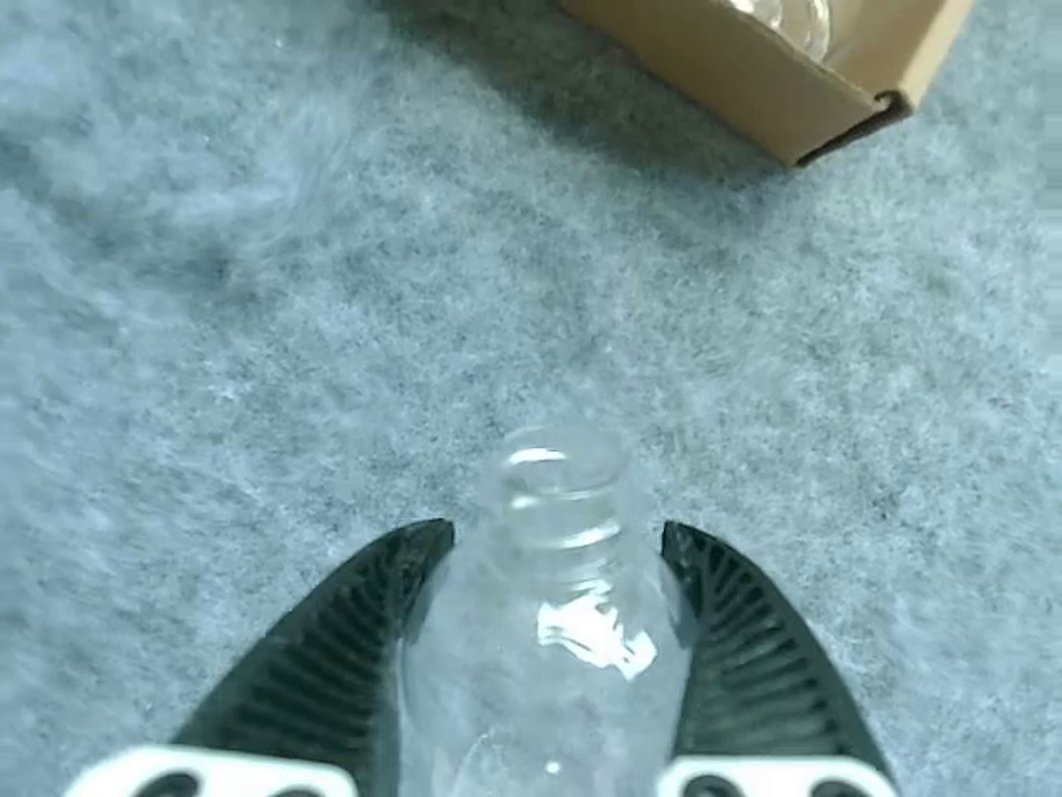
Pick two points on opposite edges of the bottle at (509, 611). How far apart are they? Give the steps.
Actual span ≈ 3.9 cm
Endpoints: (412, 611), (689, 611)
Apparent span = 689 - 412 = 277 px
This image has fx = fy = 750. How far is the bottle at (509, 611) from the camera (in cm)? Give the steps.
Depth = focal length * actual span / apparent span = 750 * 3.9 / 277 = 10.6 cm
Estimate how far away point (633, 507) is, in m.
0.17
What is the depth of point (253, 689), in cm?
8.2
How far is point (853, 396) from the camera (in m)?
0.19
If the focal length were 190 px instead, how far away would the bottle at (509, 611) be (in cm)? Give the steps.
Depth = focal length * actual span / apparent span = 190 * 3.9 / 277 = 2.7 cm
